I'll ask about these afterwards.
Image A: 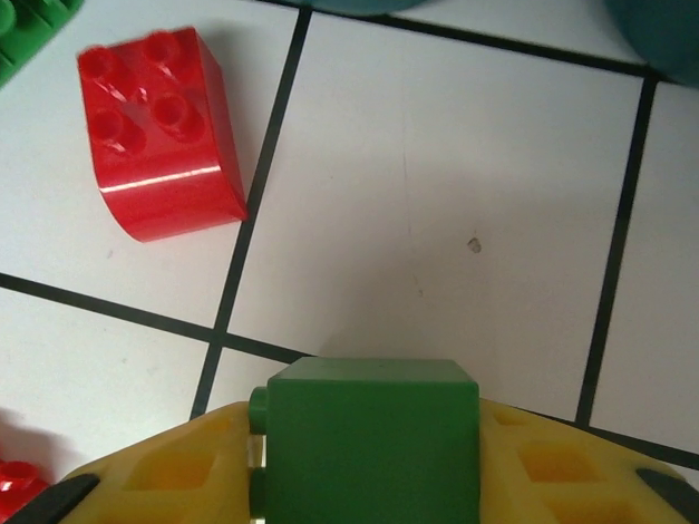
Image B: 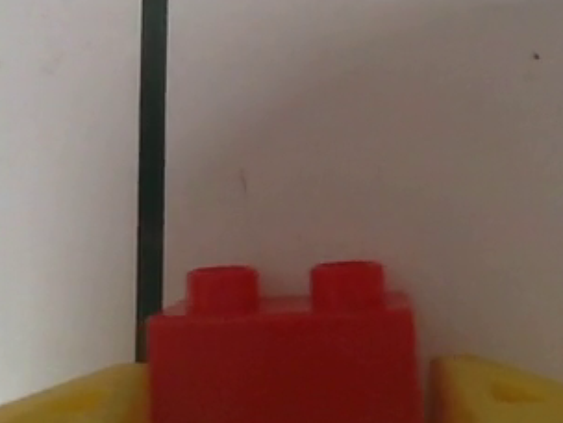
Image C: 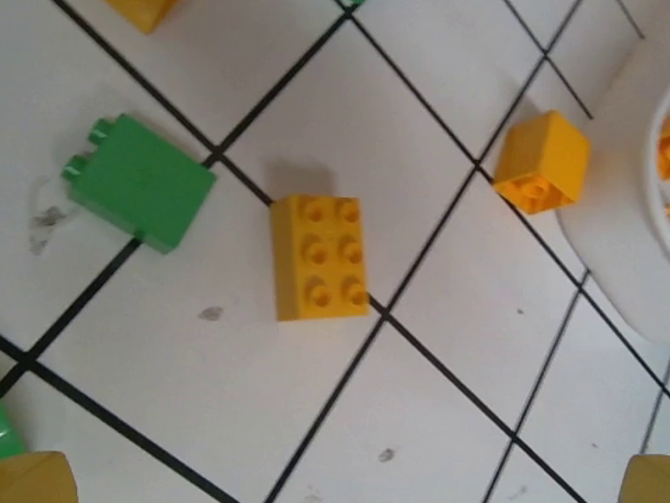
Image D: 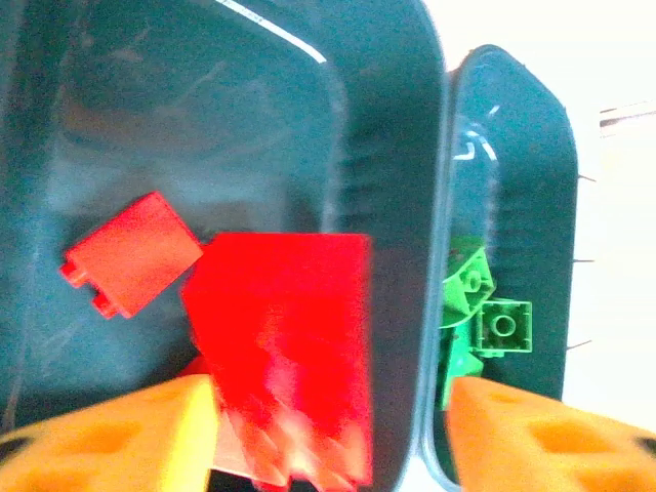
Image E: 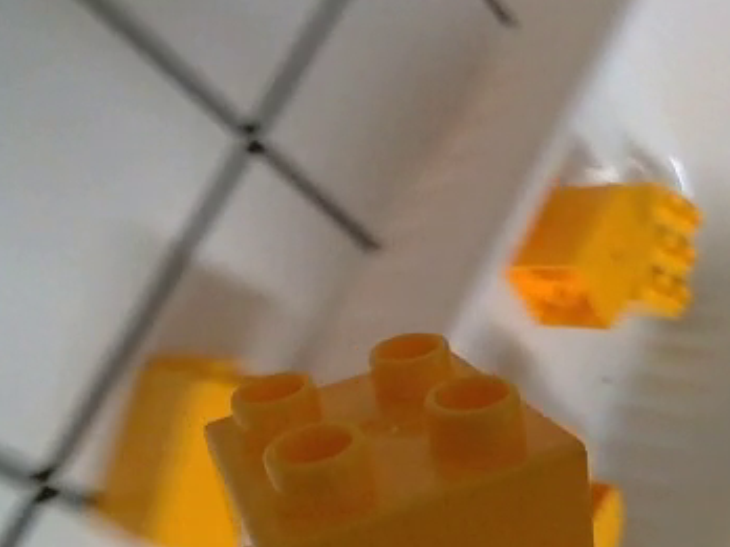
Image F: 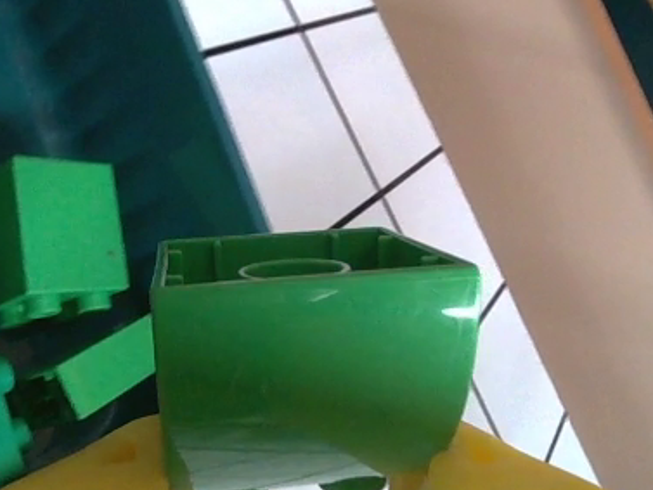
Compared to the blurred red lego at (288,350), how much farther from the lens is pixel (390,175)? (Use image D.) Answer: around 12.3 centimeters
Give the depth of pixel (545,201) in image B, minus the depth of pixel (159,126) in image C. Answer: -11.2 centimeters
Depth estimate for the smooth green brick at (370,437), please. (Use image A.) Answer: around 8.0 centimeters
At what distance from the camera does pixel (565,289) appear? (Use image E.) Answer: around 27.1 centimeters
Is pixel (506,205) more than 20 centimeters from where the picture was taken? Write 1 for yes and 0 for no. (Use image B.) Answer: 0
